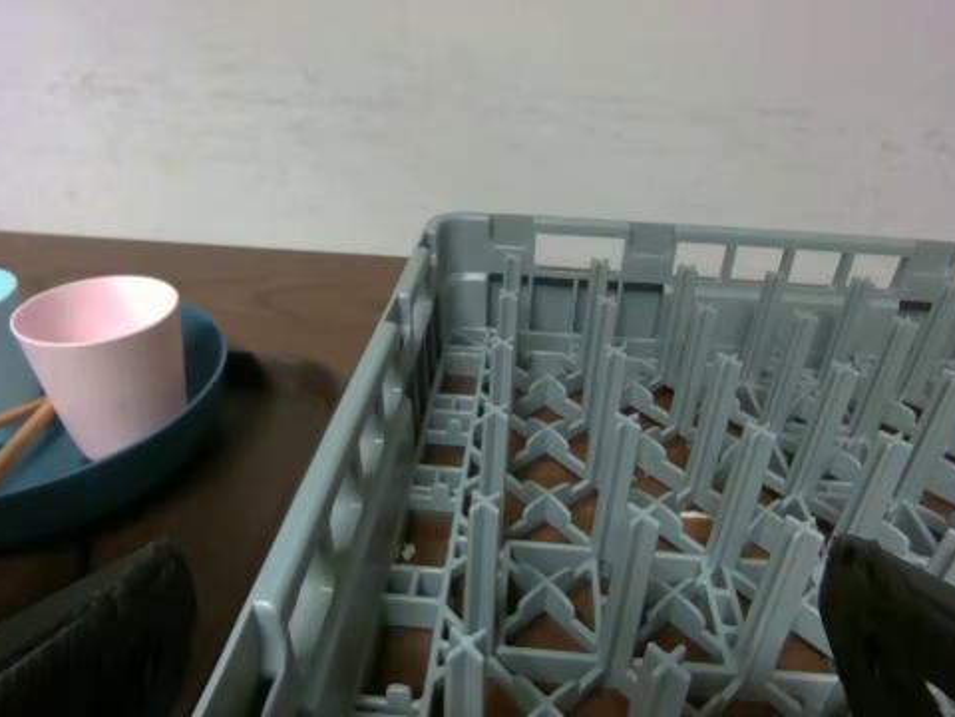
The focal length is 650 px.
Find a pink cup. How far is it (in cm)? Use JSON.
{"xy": [116, 307], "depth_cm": 34.3}
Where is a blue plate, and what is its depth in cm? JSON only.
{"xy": [58, 490], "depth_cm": 27.9}
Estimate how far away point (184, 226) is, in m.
0.612
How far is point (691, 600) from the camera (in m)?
0.275
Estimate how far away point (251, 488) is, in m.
0.341
